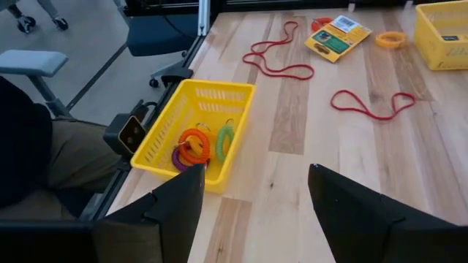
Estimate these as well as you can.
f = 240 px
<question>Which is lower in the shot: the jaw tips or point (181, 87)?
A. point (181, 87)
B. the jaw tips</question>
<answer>B</answer>
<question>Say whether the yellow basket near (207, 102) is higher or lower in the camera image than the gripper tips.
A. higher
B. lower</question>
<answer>A</answer>
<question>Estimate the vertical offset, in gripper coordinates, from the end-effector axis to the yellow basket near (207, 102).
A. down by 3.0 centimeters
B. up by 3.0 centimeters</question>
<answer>A</answer>
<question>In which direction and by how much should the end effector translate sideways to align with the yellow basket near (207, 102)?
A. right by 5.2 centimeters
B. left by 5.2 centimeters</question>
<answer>B</answer>
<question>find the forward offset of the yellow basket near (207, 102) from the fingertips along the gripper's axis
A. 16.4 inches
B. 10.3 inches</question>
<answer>B</answer>
